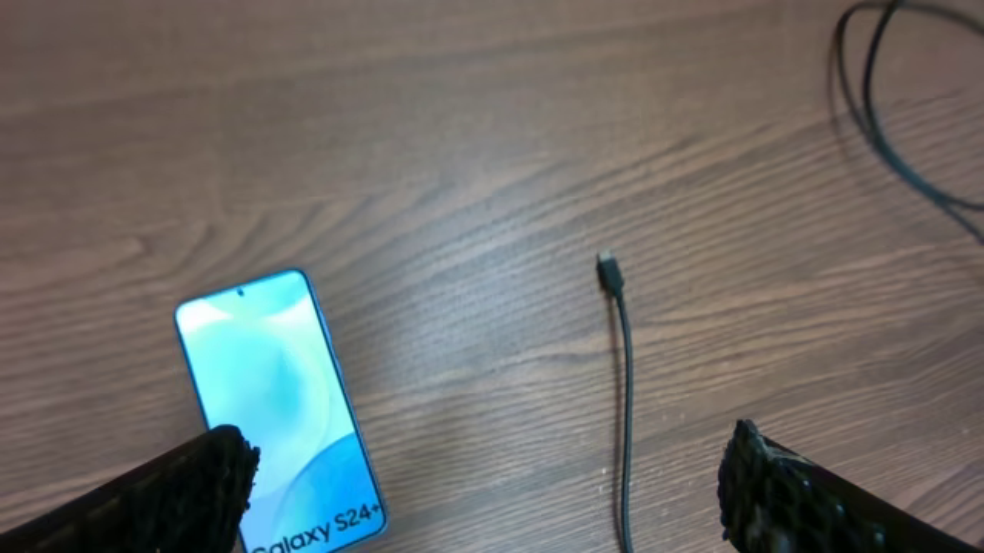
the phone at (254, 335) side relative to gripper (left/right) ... left
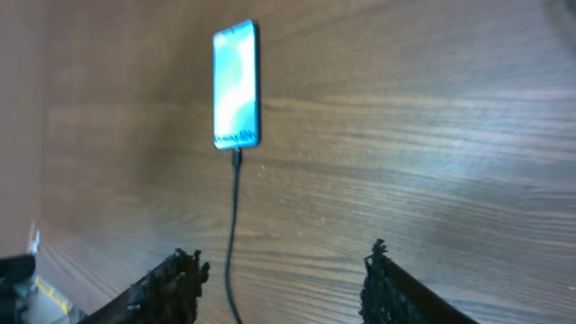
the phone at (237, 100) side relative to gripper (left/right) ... left
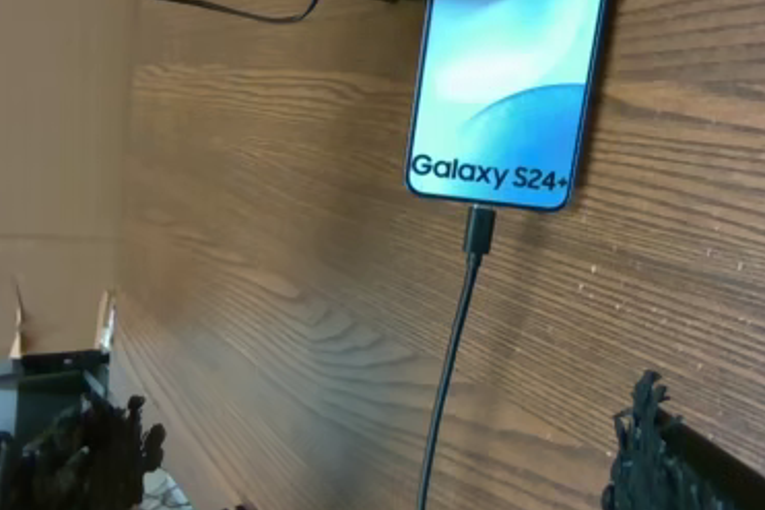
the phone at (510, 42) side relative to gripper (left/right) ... right
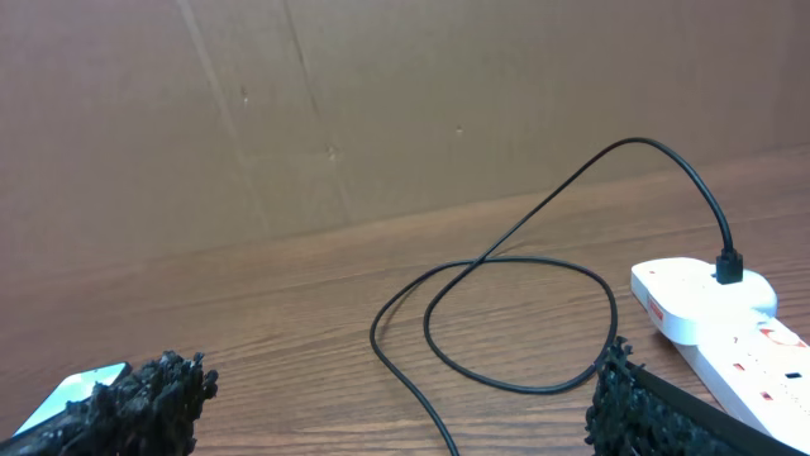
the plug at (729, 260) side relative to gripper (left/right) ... right
